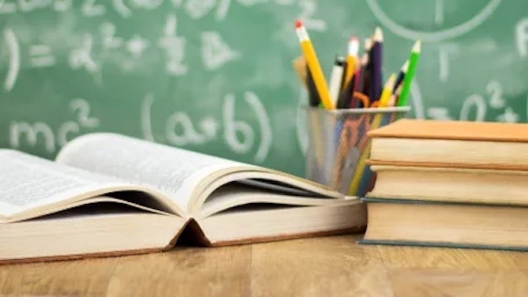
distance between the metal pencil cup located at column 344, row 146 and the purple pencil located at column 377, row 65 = 0.09 metres
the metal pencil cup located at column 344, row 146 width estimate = 0.08 metres
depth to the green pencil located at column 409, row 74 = 1.36 metres
